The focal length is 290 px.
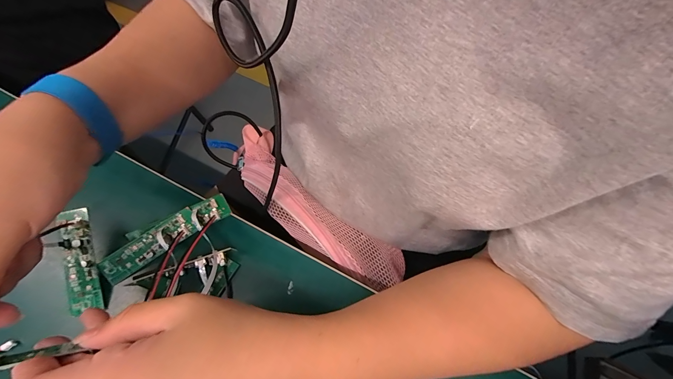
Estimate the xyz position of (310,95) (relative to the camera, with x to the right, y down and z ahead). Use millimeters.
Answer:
(-21, -76, 237)

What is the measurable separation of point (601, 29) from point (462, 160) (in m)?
0.080

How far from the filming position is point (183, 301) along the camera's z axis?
0.481 feet

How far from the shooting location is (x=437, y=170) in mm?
184

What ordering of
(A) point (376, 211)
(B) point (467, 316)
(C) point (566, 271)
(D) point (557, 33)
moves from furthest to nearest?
1. (A) point (376, 211)
2. (B) point (467, 316)
3. (C) point (566, 271)
4. (D) point (557, 33)

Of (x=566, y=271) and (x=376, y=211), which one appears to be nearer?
(x=566, y=271)

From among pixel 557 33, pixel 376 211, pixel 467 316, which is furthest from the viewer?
pixel 376 211

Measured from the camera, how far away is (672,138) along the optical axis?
11.2 cm

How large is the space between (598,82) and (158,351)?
0.215 m

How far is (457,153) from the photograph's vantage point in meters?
0.173

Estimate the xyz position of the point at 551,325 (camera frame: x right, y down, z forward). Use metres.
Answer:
(0.141, 0.089, 0.192)

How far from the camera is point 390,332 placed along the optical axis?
0.550 feet

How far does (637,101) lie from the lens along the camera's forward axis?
11.6 cm

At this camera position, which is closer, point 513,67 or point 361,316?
point 513,67

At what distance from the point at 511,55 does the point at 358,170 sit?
14.4cm

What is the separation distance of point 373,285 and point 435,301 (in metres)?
0.108

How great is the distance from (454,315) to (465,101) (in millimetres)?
136

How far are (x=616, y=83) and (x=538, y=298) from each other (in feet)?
0.463

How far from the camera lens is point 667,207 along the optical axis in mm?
129

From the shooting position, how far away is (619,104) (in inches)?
4.75

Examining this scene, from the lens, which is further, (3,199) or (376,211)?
(376,211)

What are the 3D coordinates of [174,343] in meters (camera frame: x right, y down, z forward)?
(-0.070, 0.067, 0.126)

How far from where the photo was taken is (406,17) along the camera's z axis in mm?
171
